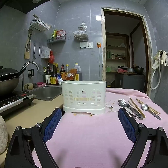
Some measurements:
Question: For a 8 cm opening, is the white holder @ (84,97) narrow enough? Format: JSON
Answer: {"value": false}

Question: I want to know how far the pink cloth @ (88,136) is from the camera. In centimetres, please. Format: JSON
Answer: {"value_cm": 18.5}

